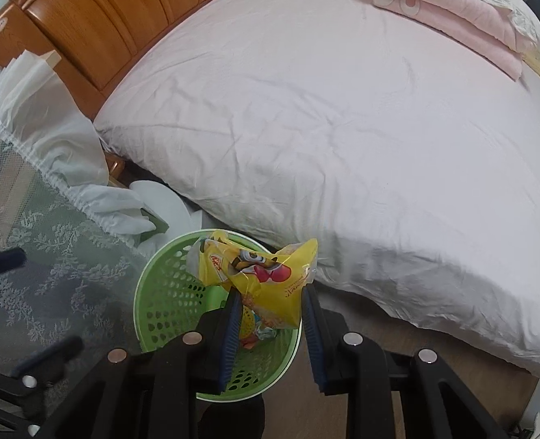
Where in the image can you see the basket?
(165,287)

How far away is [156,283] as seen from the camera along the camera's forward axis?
0.39 metres

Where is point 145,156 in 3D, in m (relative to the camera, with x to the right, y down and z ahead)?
(-0.281, -0.145, 0.508)

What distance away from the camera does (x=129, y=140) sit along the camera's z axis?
514mm

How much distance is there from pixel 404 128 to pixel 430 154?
7.4cm

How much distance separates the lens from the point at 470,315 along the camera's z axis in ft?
1.18

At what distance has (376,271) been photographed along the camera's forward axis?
1.338 ft

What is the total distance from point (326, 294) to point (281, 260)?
0.79 metres

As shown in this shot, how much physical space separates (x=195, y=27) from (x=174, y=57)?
0.18 meters

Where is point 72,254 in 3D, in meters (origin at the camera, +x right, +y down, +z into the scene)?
(-0.285, 0.047, 0.277)

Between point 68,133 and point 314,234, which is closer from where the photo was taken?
point 68,133

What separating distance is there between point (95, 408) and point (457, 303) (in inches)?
20.95

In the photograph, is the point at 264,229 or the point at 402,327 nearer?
the point at 264,229

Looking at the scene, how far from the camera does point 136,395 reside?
55 millimetres

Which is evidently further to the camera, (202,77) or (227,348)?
(202,77)

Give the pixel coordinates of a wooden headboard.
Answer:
(108, 14)

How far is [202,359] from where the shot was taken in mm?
69

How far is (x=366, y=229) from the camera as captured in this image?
37.5cm

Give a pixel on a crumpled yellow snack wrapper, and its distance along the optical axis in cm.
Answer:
(267,275), 11.5 cm

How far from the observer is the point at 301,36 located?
0.55 metres
